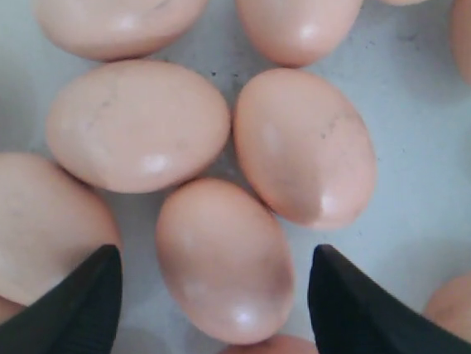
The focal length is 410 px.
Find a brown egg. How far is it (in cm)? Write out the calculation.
Location: (224, 252)
Edges: (200, 180), (251, 342)
Size in pixels = sqrt((251 - 200)^2 + (342 - 180)^2) = 170 px
Physical size: about 5.3 cm
Distance = focal length * physical size / size in pixels = 410 * 5.3 / 170 = 12.8 cm
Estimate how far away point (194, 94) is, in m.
0.123
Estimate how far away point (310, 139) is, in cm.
12.4
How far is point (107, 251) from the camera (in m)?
0.108
